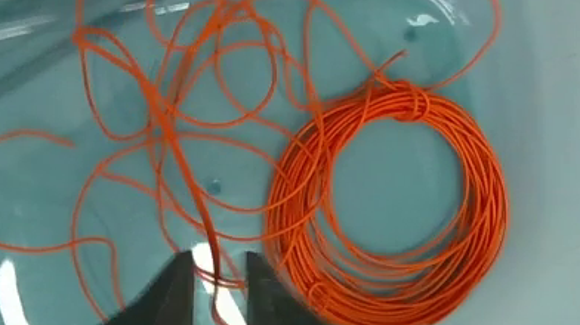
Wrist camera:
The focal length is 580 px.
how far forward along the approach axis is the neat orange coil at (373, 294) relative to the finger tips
It's 7.8 cm.

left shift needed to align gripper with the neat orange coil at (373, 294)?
No.

